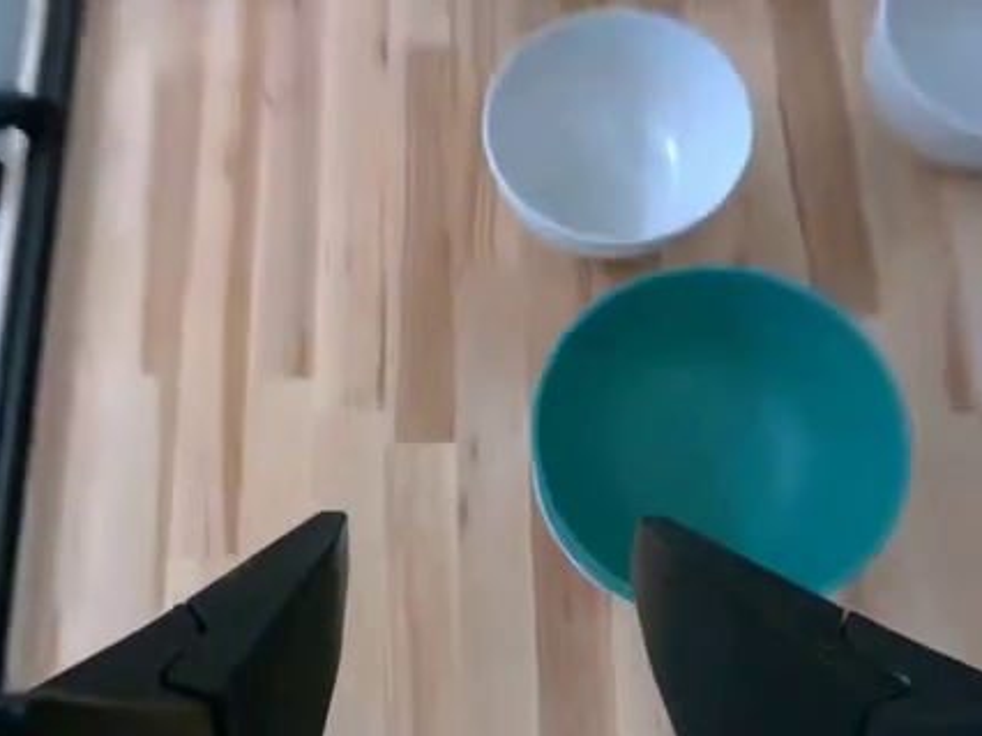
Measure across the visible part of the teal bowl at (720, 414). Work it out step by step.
Real size: about 15.6 cm
Opposite edges: (534, 438), (907, 425)
Apparent size = sqrt((907 - 534)^2 + (438 - 425)^2) = 373 px
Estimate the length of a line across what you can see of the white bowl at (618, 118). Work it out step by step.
Real size: about 15.1 cm
Opposite edges: (500, 188), (735, 70)
Apparent size = sqrt((735 - 500)^2 + (188 - 70)^2) = 263 px
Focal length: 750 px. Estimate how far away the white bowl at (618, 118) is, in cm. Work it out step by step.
Distance from the camera = focal length * real size / apparent size = 750 * 15.1 / 263 = 43.1 cm
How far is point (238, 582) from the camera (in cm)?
8.2
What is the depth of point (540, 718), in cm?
42.3
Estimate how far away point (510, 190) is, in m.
0.424
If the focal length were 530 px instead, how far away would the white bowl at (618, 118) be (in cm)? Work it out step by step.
Distance from the camera = focal length * real size / apparent size = 530 * 15.1 / 263 = 30.4 cm
